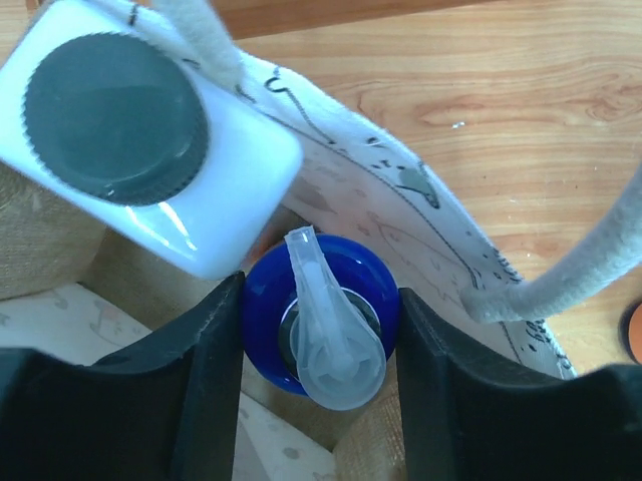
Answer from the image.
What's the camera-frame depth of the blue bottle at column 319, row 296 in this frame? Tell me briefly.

It's about 10.5 cm away.

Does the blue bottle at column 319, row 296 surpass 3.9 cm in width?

Yes.

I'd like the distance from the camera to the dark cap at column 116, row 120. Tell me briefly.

Approximately 8.1 cm.

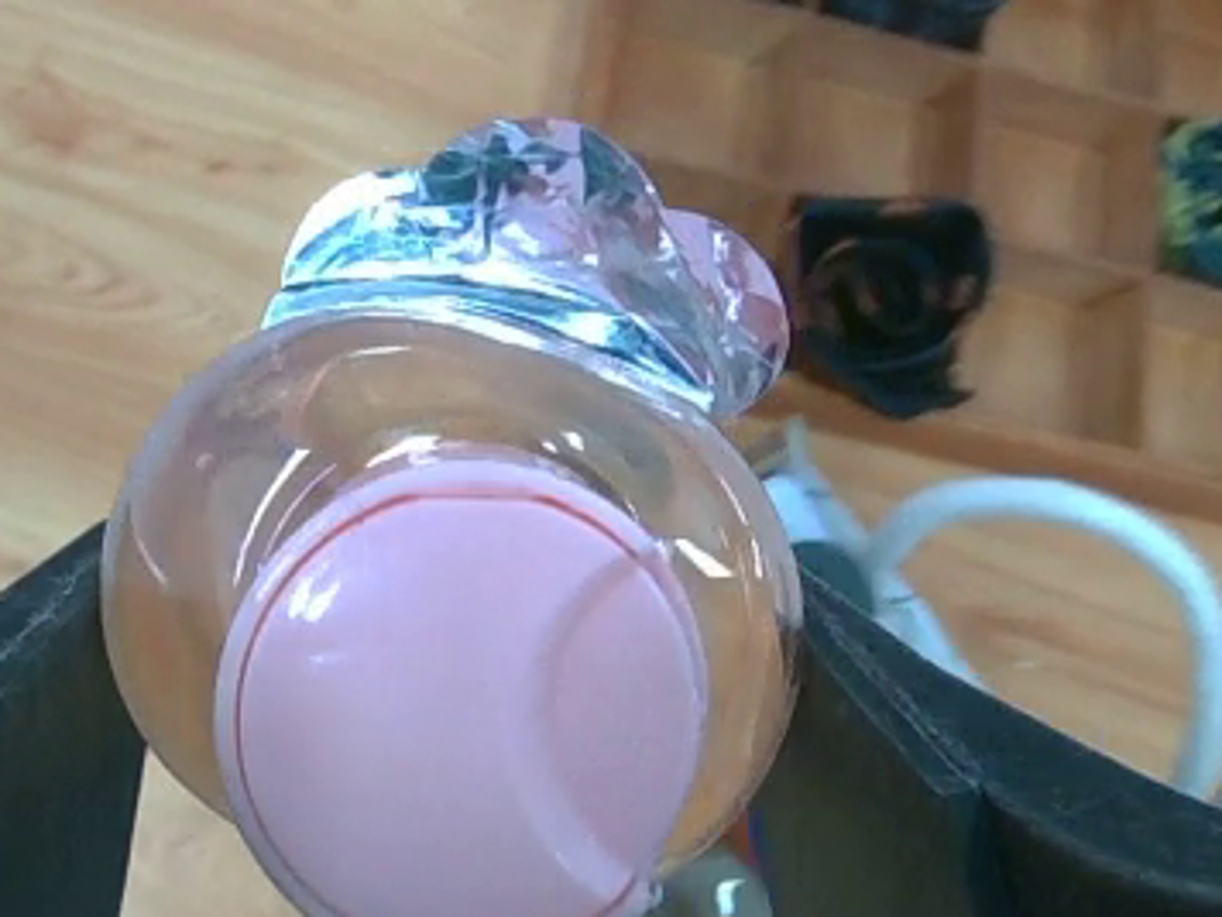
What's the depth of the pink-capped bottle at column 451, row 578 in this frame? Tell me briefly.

It's about 9.2 cm away.

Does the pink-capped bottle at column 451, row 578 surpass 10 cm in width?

No.

